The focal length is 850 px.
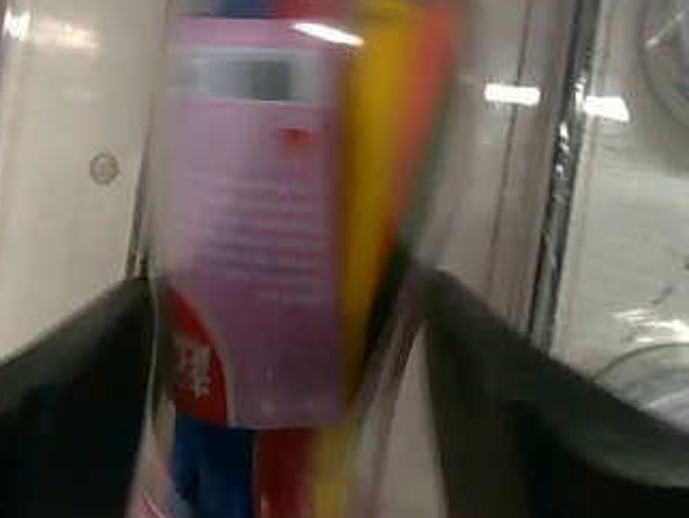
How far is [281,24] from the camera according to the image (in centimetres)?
10.9

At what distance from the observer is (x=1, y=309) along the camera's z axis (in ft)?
0.80

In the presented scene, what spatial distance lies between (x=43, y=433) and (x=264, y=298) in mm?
38

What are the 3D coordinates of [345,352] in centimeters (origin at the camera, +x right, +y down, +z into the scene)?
(0.0, 1.4, 12.7)

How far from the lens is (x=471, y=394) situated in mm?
107

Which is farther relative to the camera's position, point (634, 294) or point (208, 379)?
point (634, 294)

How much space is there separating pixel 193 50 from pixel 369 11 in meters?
0.02

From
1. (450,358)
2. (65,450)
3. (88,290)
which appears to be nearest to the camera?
(65,450)

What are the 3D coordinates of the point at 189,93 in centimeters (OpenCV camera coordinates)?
(-2.1, -2.3, 11.4)

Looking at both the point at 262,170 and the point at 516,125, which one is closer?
the point at 262,170

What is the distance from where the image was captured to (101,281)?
9.35 inches

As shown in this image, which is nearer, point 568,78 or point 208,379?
point 208,379

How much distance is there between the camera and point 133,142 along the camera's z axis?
234 mm

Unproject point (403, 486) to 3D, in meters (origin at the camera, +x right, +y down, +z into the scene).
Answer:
(0.015, 0.059, 0.225)

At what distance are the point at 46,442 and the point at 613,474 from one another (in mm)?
59

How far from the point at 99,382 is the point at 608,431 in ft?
0.22

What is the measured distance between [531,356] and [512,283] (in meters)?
0.12

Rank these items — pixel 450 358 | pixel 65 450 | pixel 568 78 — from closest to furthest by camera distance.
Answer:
1. pixel 65 450
2. pixel 450 358
3. pixel 568 78

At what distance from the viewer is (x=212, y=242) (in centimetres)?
11.9

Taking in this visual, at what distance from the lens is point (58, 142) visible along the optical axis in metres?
0.24

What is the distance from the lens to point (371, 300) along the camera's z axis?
12.5 centimetres

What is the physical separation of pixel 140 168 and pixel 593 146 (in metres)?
0.12

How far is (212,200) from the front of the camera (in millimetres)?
117
